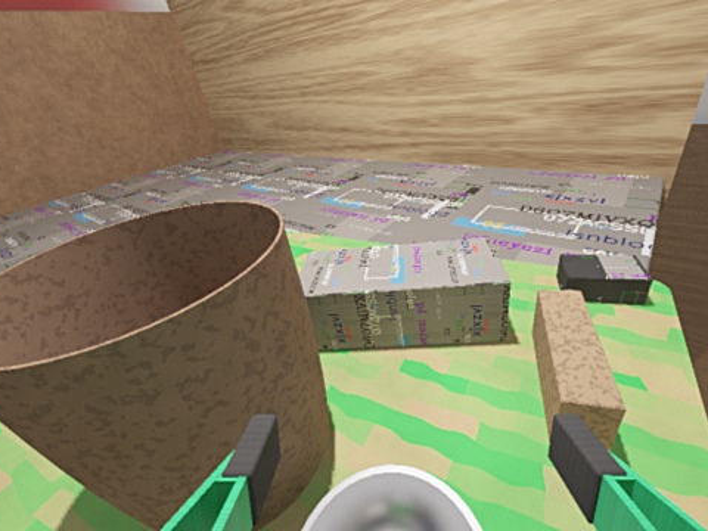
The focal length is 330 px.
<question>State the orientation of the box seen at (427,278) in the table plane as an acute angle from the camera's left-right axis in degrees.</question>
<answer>7°</answer>
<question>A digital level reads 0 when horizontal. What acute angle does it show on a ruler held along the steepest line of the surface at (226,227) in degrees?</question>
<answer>90°</answer>
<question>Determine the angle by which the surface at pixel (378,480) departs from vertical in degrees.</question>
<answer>22°</answer>
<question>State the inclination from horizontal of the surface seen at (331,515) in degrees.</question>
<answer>67°</answer>
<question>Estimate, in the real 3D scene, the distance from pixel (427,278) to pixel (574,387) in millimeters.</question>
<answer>115 millimetres</answer>
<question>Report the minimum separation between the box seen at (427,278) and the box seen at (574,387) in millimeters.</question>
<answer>20 millimetres</answer>
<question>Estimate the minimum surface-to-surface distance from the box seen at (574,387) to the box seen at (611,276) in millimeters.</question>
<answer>43 millimetres</answer>
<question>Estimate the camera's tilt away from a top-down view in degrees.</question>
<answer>60°</answer>
